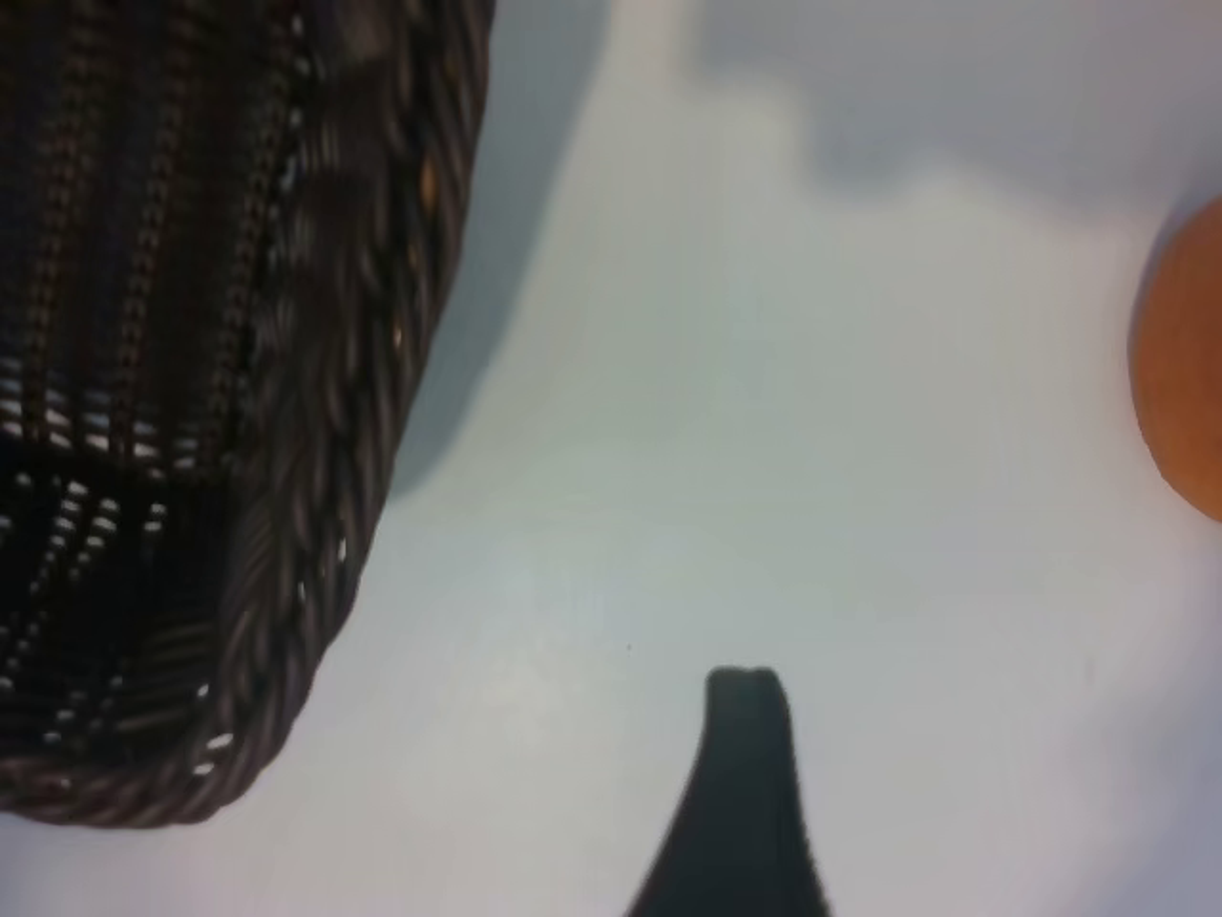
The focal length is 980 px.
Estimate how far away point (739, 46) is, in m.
0.224
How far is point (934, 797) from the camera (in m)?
0.231
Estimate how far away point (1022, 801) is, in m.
0.230
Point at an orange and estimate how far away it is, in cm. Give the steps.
Location: (1188, 381)
Opposite edges: (1175, 209), (1175, 490)
Span in the image = 490 - 209 = 281 px
Real span ≈ 6.3 cm
Distance from the camera = focal length * real span / span in the image = 980 * 6.3 / 281 = 22.0 cm
